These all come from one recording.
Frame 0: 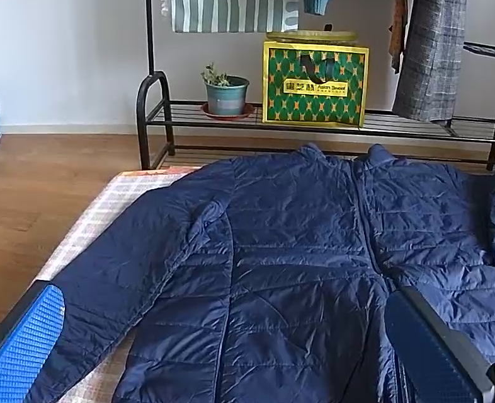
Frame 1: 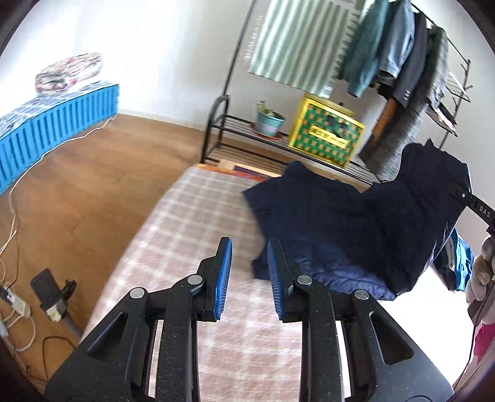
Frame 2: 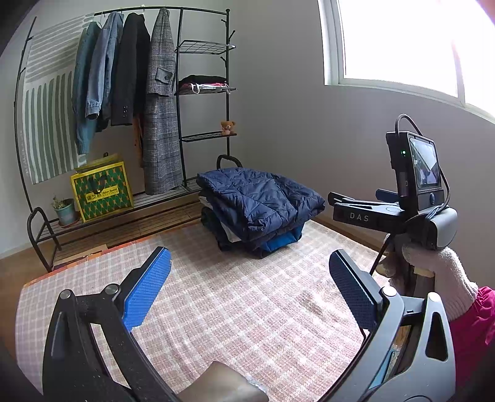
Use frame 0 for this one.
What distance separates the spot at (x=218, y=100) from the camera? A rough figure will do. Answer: The camera is 128 centimetres from the spot at (x=218, y=100).
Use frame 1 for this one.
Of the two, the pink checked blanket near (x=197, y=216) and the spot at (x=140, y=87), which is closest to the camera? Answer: Pretty sure it's the pink checked blanket near (x=197, y=216).
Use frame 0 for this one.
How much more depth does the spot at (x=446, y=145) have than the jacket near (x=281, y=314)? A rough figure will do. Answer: Roughly 122 centimetres farther from the camera.
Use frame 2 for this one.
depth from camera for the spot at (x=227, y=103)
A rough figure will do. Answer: The camera is 124 centimetres from the spot at (x=227, y=103).
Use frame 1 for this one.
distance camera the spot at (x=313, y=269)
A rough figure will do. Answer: It's roughly 27 centimetres from the lens.
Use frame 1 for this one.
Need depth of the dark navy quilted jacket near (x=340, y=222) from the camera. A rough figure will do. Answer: The camera is 37 centimetres from the dark navy quilted jacket near (x=340, y=222).
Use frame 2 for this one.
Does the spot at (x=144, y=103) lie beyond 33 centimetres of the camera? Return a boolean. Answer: True
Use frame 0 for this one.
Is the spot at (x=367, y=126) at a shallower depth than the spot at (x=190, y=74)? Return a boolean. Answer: True
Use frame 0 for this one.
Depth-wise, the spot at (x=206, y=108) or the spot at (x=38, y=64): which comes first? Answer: The closer one is the spot at (x=206, y=108).
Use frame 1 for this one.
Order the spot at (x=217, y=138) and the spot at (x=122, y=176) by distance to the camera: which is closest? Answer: The spot at (x=122, y=176) is closer.
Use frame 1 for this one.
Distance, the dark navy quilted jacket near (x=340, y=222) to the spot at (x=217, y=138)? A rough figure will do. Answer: 103 centimetres or so.
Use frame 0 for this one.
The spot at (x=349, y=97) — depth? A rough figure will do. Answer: Looks like 118 centimetres.
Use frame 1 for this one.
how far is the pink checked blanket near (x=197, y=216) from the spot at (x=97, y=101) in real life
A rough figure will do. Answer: Somewhere around 155 centimetres.
